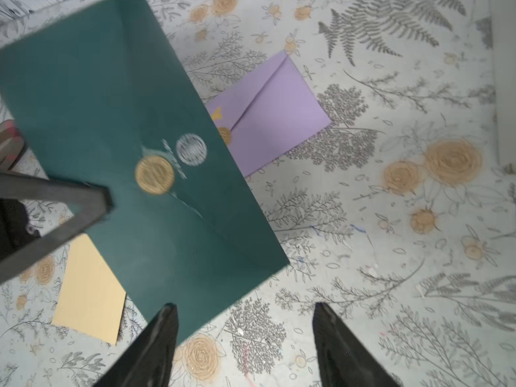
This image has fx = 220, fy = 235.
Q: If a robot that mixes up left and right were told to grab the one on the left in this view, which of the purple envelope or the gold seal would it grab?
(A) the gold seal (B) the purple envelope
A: (B)
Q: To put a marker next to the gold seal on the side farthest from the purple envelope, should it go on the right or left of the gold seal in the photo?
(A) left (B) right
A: (A)
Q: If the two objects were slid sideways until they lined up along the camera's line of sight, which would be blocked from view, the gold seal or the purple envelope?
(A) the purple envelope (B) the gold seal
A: (A)
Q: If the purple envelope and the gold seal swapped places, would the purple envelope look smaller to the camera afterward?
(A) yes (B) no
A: (B)
